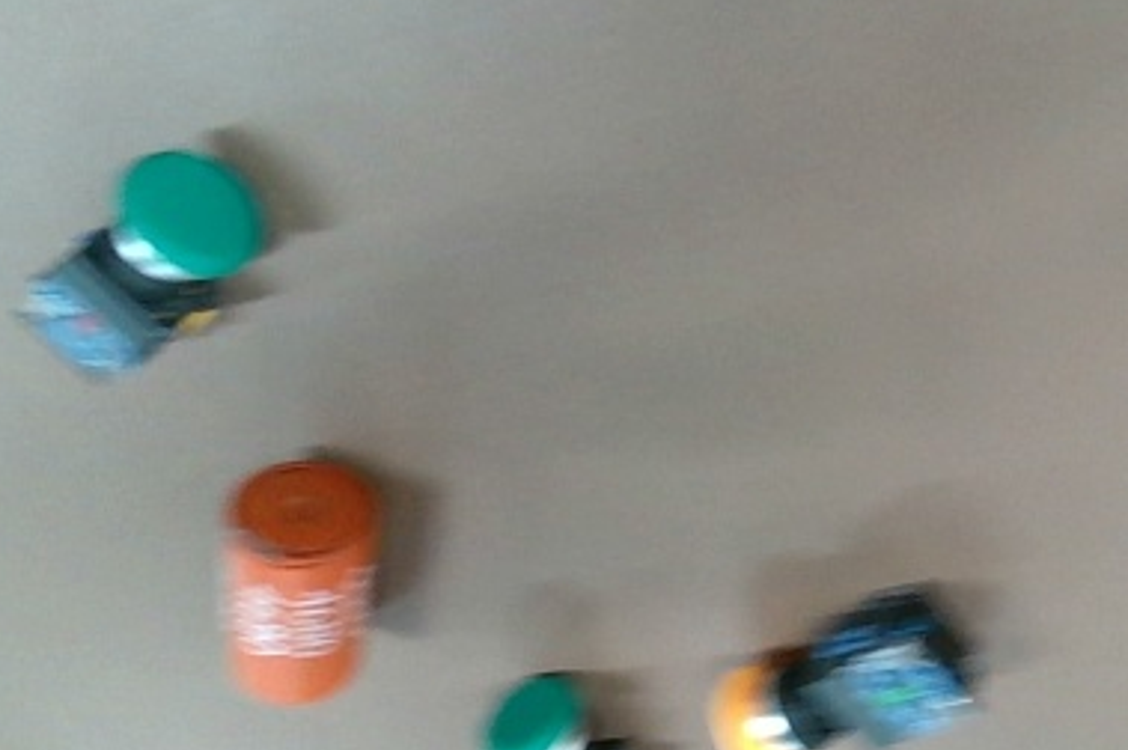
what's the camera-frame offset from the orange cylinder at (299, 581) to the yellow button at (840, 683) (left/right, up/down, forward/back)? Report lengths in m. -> right 0.170 m, down 0.027 m and back 0.020 m
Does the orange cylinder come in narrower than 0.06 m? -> yes
